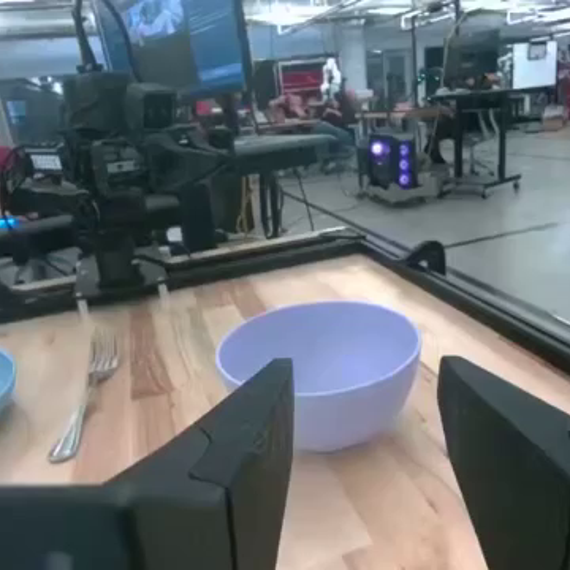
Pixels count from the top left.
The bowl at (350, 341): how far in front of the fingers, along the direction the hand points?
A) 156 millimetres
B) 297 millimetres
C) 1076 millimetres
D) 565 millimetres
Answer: B
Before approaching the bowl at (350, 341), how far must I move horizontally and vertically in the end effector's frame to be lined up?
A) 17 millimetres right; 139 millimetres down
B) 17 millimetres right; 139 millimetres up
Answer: A
